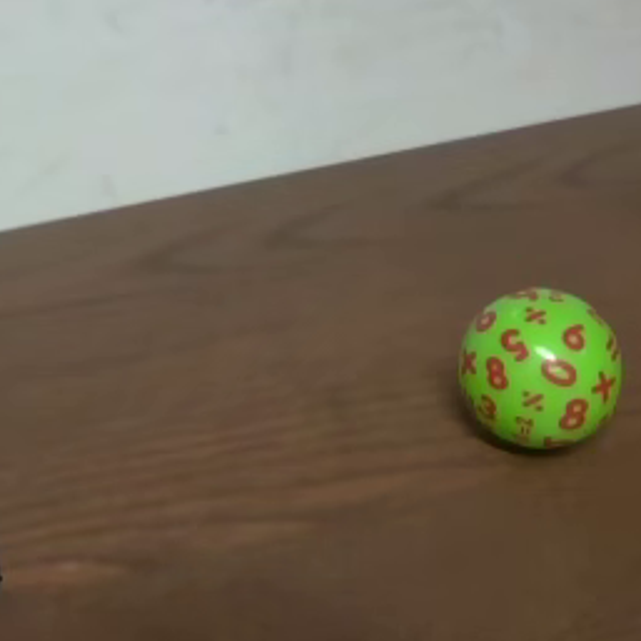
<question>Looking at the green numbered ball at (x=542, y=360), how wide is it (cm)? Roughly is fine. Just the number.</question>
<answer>6</answer>
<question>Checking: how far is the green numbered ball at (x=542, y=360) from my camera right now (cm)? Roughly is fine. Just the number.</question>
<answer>31</answer>
